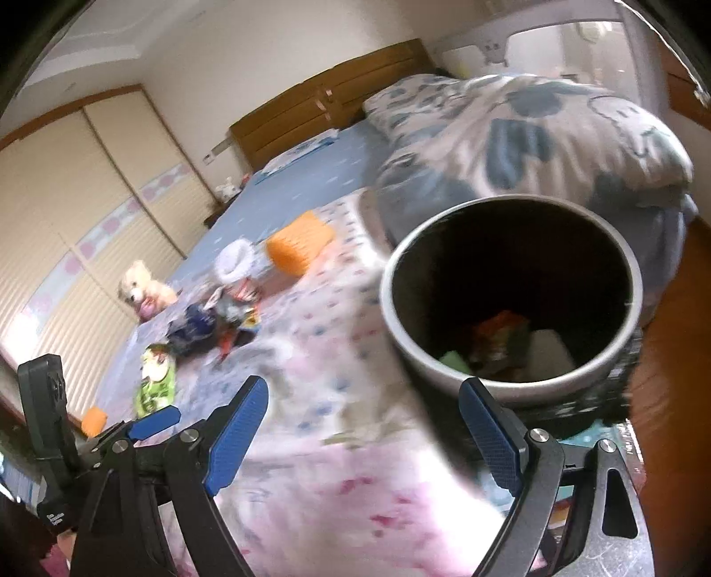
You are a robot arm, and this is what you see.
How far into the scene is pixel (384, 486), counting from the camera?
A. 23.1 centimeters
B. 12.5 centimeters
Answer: B
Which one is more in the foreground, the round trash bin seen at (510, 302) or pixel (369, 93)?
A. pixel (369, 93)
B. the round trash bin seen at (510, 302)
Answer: B
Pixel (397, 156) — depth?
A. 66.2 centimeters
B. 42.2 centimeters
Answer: B
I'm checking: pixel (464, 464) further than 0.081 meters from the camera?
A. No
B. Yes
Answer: B
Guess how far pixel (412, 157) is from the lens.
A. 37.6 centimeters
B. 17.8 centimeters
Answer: A
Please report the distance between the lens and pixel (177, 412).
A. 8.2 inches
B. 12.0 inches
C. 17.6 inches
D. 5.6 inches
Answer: A
